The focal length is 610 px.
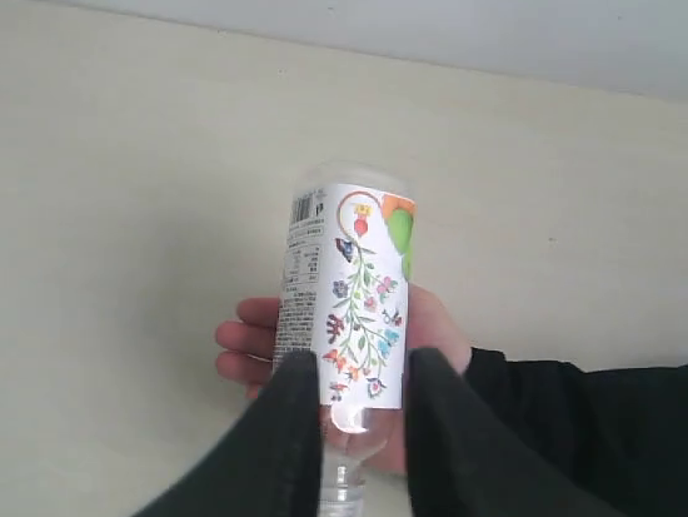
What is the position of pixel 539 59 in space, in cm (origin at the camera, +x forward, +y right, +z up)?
(48.2, 15.6, 15.8)

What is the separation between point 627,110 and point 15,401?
1.650ft

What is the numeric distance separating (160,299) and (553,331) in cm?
27.7

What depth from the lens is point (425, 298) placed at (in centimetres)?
35.8

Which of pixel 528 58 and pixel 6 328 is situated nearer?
pixel 6 328

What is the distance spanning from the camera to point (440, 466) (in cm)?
8.9

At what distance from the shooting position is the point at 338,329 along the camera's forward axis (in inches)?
10.39

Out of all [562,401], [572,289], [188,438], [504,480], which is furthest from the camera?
[572,289]

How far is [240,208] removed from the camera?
45.9cm

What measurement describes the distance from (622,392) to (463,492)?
1.031 feet

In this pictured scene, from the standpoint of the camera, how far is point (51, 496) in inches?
15.32

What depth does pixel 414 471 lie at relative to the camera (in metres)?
0.113

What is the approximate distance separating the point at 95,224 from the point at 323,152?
0.175m

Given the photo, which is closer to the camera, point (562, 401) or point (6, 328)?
point (562, 401)

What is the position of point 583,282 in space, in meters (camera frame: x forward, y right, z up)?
(0.454, 0.176, -0.017)

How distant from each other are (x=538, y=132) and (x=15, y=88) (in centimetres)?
41.3

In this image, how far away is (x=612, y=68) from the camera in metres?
0.479

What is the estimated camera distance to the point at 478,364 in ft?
1.134

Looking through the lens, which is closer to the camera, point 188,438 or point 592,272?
point 188,438

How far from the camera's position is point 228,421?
41.0 cm

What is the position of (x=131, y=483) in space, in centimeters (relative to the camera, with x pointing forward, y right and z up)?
(39.4, -13.0, -13.8)

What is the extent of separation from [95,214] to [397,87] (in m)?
0.254

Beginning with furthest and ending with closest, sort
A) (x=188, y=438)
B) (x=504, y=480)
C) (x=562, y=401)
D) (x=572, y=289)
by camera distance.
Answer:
(x=572, y=289) → (x=188, y=438) → (x=562, y=401) → (x=504, y=480)
